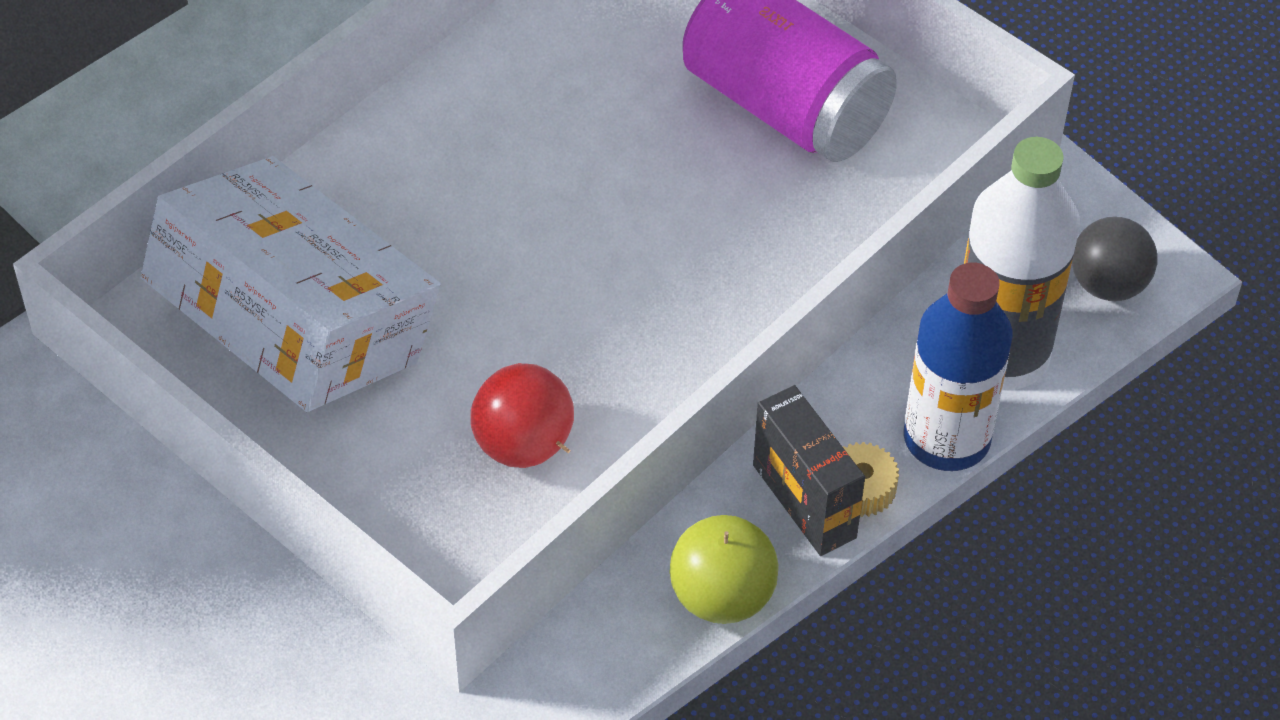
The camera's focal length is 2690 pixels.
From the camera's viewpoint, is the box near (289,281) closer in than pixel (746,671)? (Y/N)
Y.
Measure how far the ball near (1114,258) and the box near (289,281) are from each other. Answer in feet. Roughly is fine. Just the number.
2
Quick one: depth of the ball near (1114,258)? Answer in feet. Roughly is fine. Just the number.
6
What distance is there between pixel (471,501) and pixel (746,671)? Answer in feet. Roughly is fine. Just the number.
3
